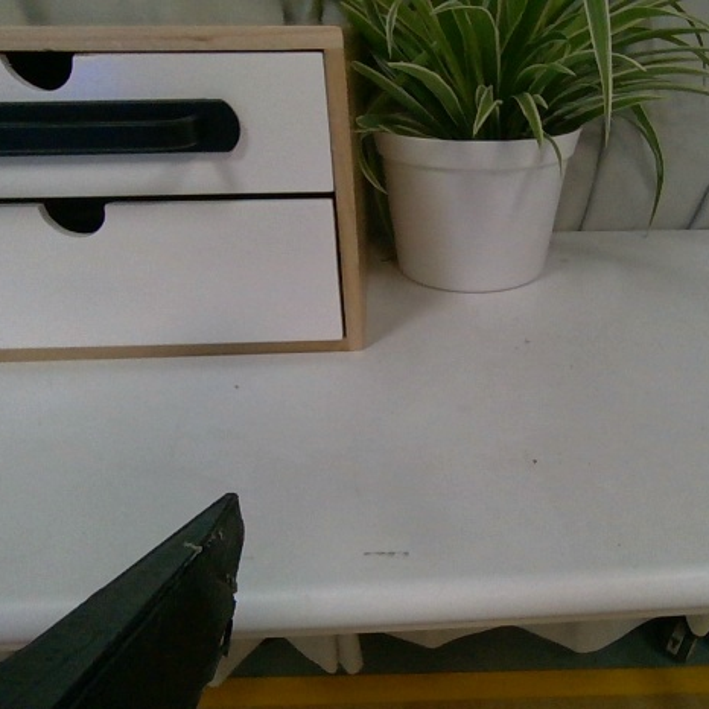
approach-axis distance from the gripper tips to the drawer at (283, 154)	0.306 m
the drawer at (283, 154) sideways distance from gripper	left by 0.096 m
